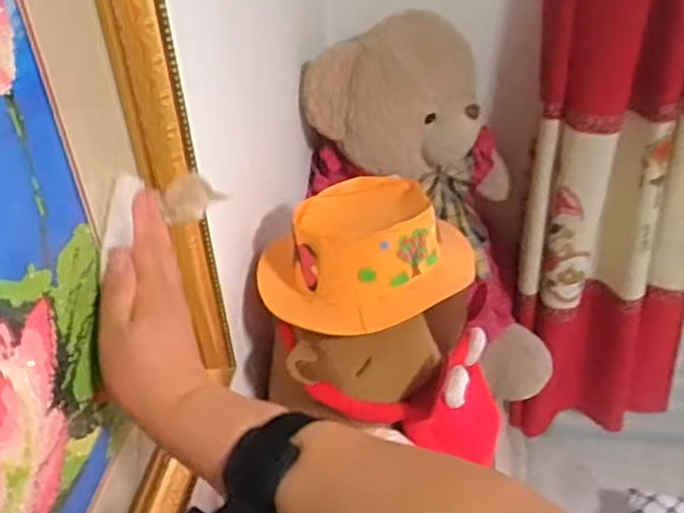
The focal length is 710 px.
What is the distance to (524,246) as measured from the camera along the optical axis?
1050 mm

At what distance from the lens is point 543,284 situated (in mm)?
1035

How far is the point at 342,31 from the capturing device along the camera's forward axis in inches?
40.26

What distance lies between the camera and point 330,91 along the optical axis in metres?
0.878

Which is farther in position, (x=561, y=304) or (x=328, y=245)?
(x=561, y=304)

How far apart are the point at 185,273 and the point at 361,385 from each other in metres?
0.209

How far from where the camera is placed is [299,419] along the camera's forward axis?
406mm

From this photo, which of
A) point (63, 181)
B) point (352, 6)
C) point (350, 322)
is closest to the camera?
point (63, 181)

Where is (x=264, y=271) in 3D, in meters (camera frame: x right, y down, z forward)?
(-0.079, 0.016, 0.734)

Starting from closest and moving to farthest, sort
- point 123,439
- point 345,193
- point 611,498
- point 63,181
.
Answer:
point 63,181 → point 123,439 → point 345,193 → point 611,498

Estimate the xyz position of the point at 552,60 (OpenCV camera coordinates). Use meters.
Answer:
(0.270, -0.252, 0.908)

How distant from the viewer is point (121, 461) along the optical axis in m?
0.481

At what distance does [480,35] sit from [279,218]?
0.418 m

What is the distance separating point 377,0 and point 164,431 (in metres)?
0.758

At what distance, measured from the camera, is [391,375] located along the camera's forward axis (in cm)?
68.8

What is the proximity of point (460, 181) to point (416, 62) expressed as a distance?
180mm

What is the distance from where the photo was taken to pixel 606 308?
3.473 ft

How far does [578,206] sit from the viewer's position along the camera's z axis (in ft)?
3.135

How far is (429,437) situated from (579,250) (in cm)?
42.6

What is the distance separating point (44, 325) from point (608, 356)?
0.930m

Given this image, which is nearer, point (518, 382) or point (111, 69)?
point (111, 69)

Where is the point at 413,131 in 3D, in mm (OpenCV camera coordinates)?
(91, -159, 905)

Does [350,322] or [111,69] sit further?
[350,322]
